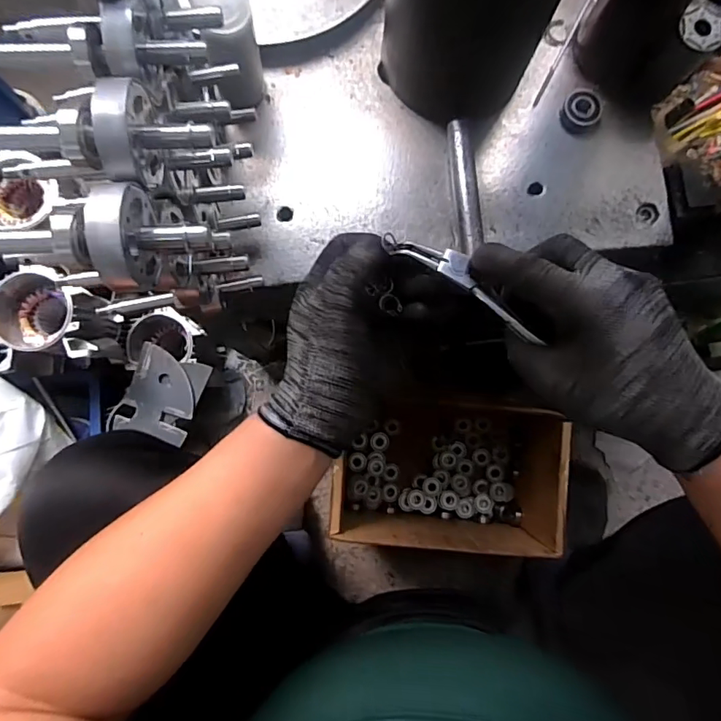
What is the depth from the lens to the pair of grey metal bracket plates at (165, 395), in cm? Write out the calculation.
Edge pixels: (150, 342), (114, 431)
Actual size across the line of sight ~ 13.6 cm
Size in the image = sqrt((150 - 114)**2 + (431 - 342)**2) = 96 px
Focal length ~ 500 px
Distance = focal length * actual size / size in the image = 500 * 13.6 / 96 = 70.8 cm
